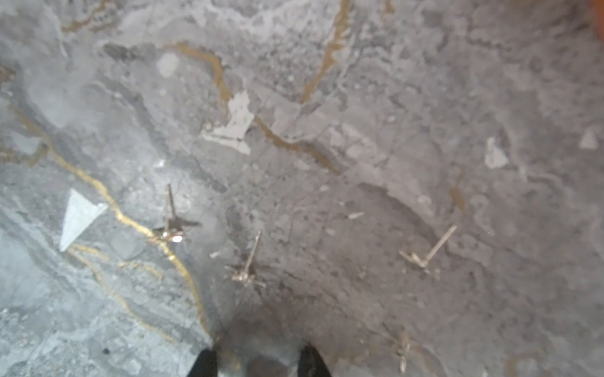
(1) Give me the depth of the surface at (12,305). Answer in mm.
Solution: roughly 89 mm
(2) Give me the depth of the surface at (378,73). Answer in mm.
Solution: roughly 75 mm
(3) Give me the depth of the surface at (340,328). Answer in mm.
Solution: roughly 97 mm
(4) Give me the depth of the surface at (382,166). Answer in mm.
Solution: roughly 82 mm
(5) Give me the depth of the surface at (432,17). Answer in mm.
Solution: roughly 72 mm
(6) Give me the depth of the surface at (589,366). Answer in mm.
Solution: roughly 105 mm
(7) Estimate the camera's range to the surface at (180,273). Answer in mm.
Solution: roughly 88 mm
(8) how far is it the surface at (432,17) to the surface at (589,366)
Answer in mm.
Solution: roughly 103 mm
